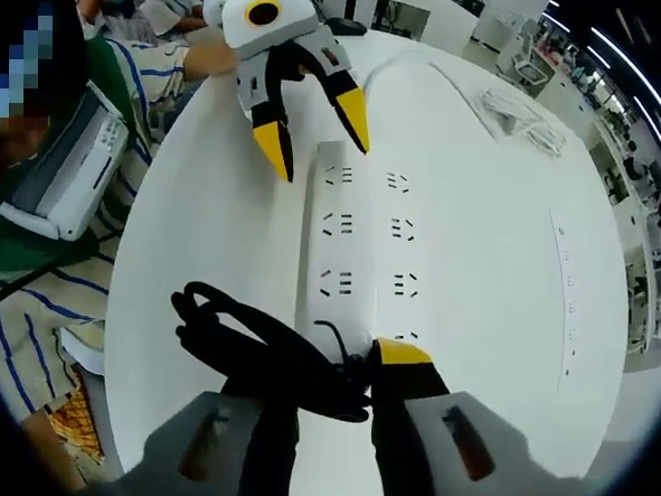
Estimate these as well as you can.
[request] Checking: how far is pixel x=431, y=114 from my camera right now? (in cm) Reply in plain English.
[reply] The camera sees pixel x=431, y=114 at a depth of 27.5 centimeters.
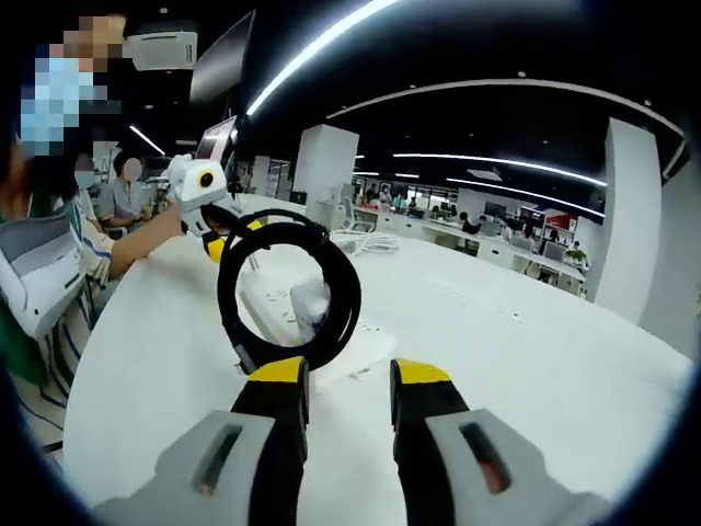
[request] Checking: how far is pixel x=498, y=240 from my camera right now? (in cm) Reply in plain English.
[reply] The camera sees pixel x=498, y=240 at a depth of 279.1 centimeters.
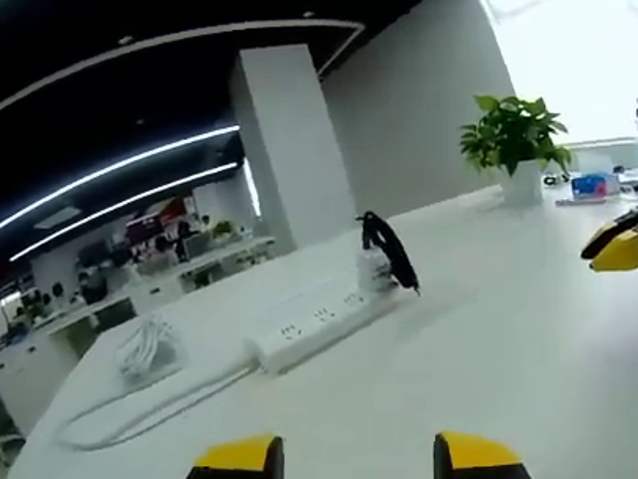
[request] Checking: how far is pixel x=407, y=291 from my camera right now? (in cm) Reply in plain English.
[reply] The camera sees pixel x=407, y=291 at a depth of 45.3 centimeters.
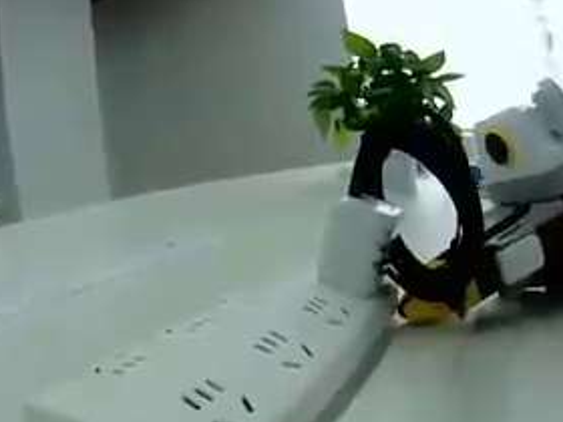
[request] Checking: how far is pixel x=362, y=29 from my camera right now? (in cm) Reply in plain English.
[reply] The camera sees pixel x=362, y=29 at a depth of 228.6 centimeters.
